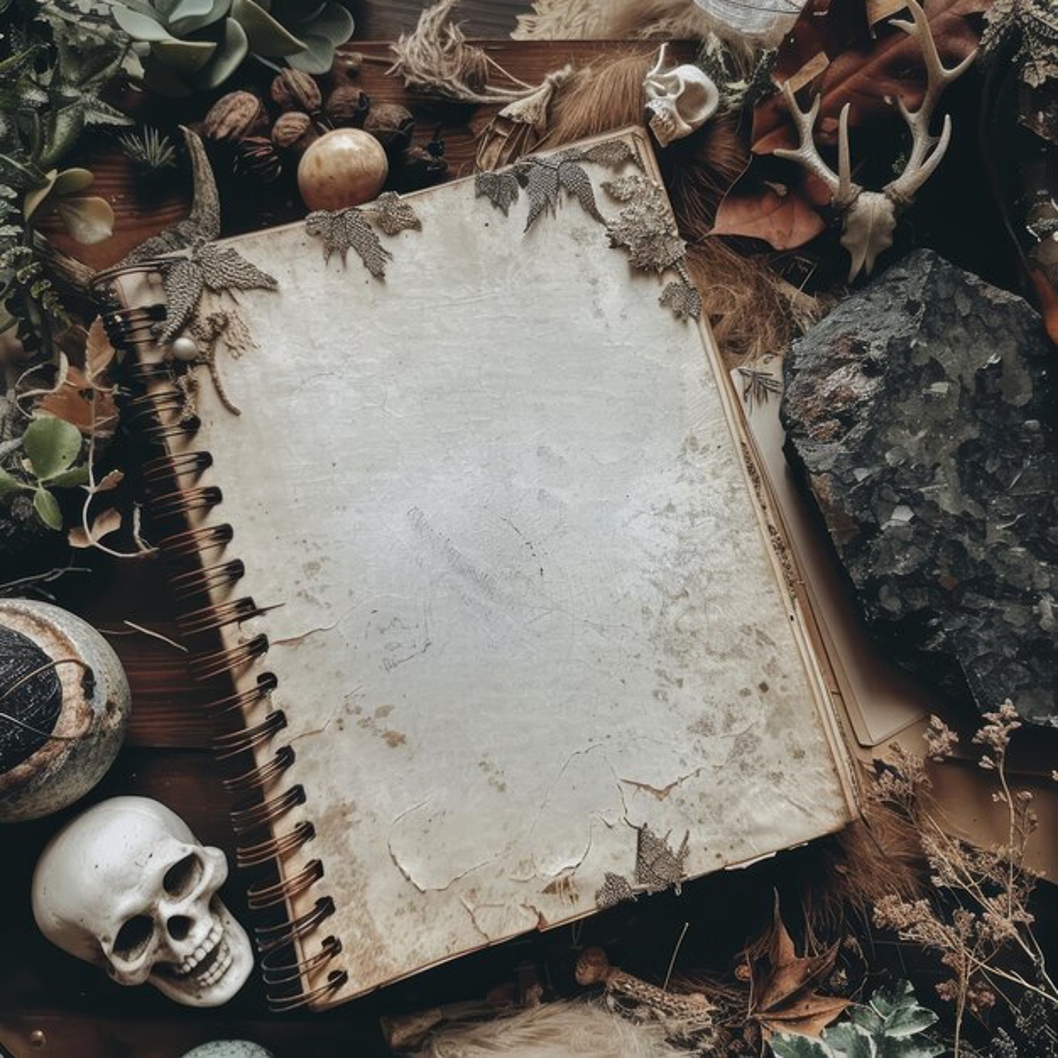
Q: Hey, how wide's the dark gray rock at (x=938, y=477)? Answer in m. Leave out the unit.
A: 0.069
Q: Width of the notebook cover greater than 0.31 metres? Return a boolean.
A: false
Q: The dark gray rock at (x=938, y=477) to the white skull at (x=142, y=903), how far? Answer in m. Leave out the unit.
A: 0.250
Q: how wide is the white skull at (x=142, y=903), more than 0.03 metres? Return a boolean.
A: true
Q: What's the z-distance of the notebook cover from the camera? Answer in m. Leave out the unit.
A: 0.482
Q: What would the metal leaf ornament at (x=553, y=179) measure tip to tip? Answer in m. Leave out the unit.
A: 0.047
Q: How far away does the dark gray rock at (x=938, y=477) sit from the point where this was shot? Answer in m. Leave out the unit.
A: 0.481
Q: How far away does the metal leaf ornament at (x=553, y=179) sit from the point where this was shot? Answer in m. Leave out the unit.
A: 0.493
